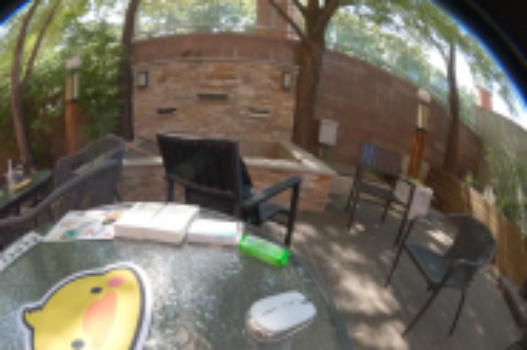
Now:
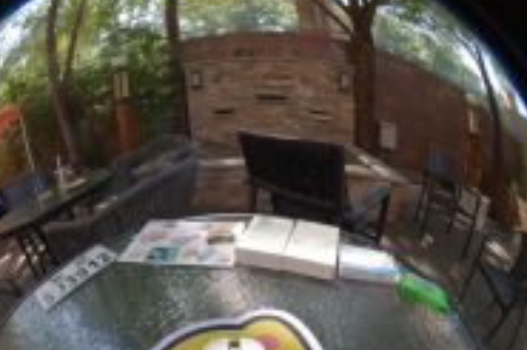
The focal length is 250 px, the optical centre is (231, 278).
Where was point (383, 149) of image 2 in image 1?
[322, 145]
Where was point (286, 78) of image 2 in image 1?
[229, 78]
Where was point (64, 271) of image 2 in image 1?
[6, 251]
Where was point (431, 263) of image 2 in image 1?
[358, 249]
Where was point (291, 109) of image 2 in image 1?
[231, 108]
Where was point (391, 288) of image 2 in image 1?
[233, 249]
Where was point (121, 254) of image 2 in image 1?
[45, 236]
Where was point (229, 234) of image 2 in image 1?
[119, 217]
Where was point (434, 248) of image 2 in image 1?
[364, 236]
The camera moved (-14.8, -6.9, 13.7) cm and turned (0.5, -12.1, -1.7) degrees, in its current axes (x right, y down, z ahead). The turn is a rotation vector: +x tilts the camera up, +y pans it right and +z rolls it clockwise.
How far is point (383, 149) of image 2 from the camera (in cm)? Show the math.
Match in image 1: (322, 145)
Lens distortion: too large to triangulate
Depth by eye ≈ 317.3 cm
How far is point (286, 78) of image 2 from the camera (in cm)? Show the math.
Match in image 1: (229, 78)
Lens distortion: too large to triangulate
Depth by eye ≈ 269.5 cm
